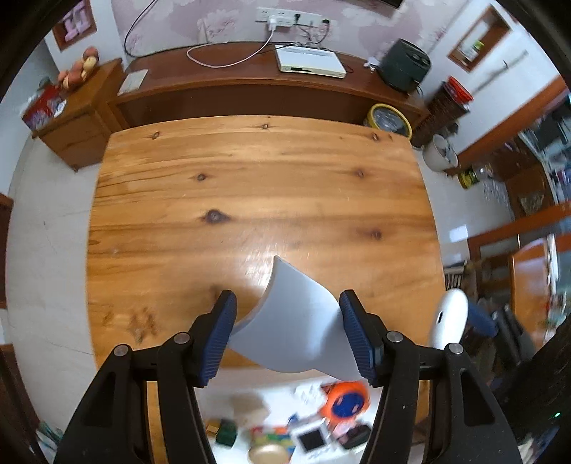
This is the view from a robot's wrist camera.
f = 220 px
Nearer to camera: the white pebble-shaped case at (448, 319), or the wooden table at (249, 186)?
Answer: The white pebble-shaped case is in front.
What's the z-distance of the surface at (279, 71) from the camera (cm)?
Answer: 78 centimetres, roughly.
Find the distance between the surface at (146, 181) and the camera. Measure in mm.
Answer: I'd estimate 293 millimetres.
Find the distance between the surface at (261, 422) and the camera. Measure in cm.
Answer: I'd estimate 24 centimetres.
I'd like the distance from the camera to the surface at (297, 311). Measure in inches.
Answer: Close to 4 inches.
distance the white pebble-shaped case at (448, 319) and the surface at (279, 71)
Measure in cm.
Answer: Around 106 centimetres.
